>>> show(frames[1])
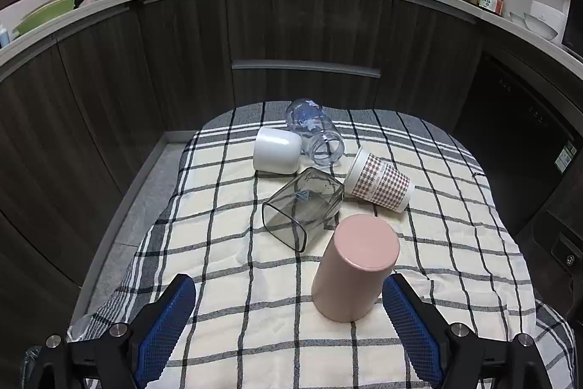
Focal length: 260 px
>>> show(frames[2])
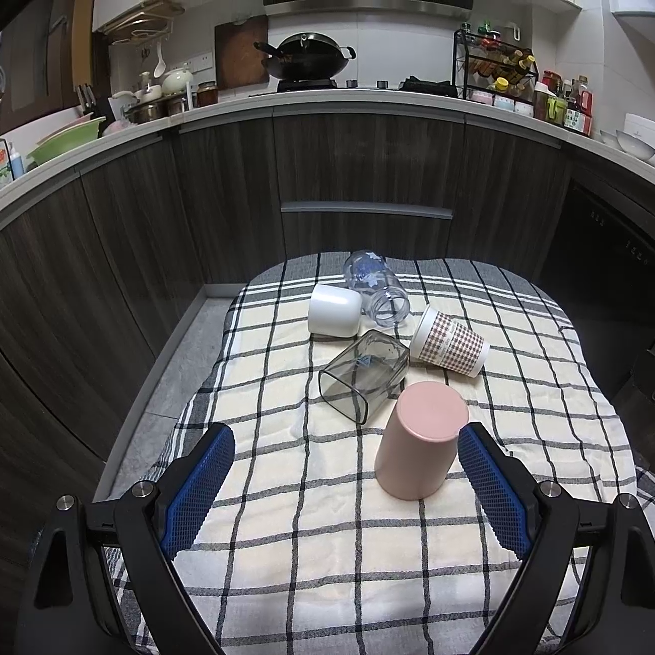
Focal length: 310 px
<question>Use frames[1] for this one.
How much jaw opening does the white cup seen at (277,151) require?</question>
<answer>The real-world width of the white cup seen at (277,151) is close to 68mm.</answer>
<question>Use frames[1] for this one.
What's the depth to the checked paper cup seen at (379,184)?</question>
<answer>Measured from the camera, the checked paper cup seen at (379,184) is 334mm away.</answer>
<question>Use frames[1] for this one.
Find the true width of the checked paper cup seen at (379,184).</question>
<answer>In reality, the checked paper cup seen at (379,184) is 64mm wide.</answer>
